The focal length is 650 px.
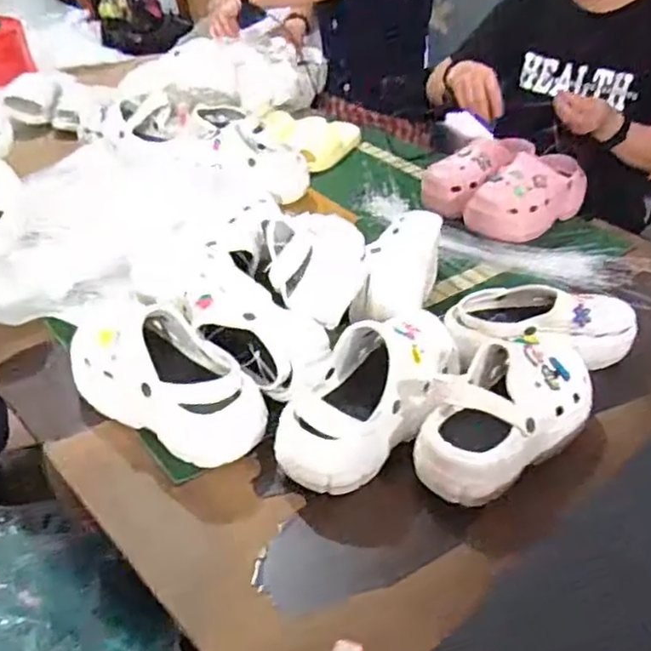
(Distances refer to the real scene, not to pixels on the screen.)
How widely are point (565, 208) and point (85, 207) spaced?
0.78 m

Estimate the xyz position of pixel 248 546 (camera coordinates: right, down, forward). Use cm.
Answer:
(-7.1, 20.7, 59.9)

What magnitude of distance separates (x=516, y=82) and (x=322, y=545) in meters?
1.11

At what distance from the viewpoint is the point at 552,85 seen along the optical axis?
4.271 feet

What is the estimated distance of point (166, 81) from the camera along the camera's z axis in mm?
1250

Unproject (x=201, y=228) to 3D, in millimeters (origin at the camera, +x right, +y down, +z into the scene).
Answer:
(-165, -128, 905)

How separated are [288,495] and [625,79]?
103.2 cm

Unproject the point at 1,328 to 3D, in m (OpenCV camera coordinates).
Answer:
(-0.409, 0.007, 0.863)

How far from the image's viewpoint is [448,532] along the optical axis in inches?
24.00

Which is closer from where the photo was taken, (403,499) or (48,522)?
(403,499)

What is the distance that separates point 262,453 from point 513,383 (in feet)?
0.90

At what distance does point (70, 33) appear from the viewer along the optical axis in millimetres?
1827

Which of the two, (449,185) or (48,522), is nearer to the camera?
(48,522)

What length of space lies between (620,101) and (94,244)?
3.169 feet

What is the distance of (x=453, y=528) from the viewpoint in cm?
61.2

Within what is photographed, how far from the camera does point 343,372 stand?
68.9cm

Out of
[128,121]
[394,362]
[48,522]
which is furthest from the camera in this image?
[128,121]

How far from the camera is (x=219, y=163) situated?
3.677 feet

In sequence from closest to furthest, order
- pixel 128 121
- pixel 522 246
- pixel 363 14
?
1. pixel 522 246
2. pixel 128 121
3. pixel 363 14

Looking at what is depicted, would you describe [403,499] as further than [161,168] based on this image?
No

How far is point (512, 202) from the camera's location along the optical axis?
41.32 inches

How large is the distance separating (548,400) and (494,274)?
376 mm

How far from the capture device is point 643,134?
1167 millimetres
